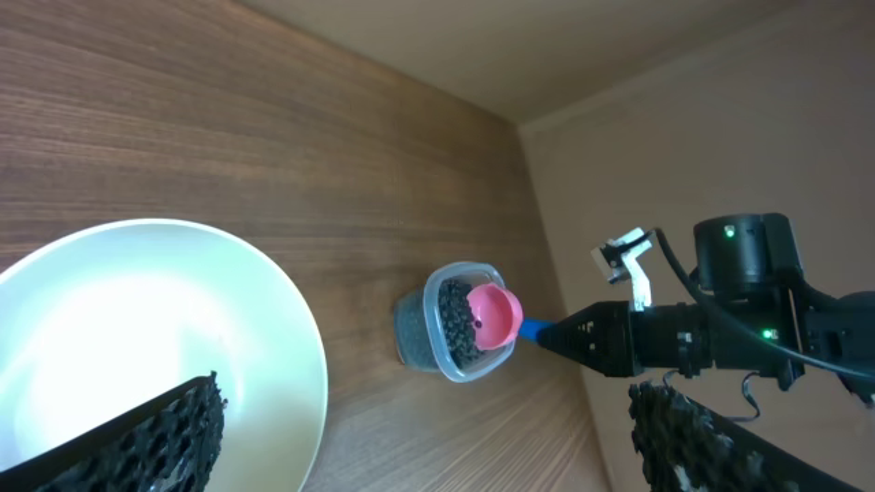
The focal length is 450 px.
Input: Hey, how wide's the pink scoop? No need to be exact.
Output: 0.05 meters
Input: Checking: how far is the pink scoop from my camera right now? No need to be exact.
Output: 0.49 meters
